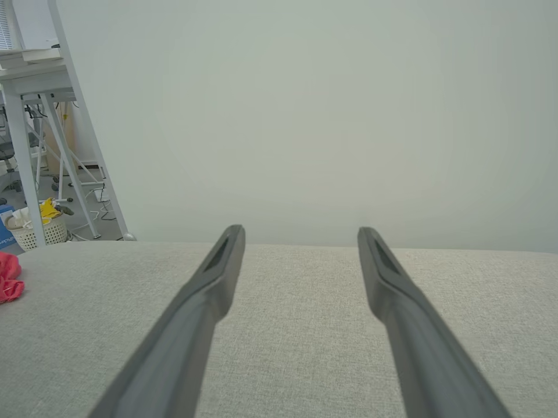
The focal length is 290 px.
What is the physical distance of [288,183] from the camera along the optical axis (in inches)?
26.74

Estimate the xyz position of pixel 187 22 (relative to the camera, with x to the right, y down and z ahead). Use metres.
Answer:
(-0.192, -0.393, 0.597)

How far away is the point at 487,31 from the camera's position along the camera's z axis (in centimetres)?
46.0

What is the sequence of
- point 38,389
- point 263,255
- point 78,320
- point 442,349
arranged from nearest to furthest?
point 442,349, point 38,389, point 78,320, point 263,255

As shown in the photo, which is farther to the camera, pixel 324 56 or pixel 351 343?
pixel 324 56

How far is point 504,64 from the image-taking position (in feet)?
1.549

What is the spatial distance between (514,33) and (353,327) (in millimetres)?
554

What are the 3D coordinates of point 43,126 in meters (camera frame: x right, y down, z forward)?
(-1.816, -0.639, 2.209)

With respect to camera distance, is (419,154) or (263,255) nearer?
(263,255)

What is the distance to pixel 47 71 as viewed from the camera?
89.5 centimetres

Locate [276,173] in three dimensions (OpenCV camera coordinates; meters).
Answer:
(-0.004, -0.083, 0.678)

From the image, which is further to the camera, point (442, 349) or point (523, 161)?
point (523, 161)

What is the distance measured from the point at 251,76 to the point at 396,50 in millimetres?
289

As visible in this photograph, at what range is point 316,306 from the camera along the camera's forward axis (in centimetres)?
33.4

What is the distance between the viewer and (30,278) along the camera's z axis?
46.6cm

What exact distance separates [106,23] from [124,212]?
0.493 meters

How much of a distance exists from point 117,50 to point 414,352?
834 mm

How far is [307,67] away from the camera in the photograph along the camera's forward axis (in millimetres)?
566

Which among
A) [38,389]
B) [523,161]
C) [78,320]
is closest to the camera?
[38,389]

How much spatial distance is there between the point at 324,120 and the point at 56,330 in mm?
555

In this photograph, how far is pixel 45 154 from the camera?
2330mm

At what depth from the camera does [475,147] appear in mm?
539

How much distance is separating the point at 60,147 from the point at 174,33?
1.098m
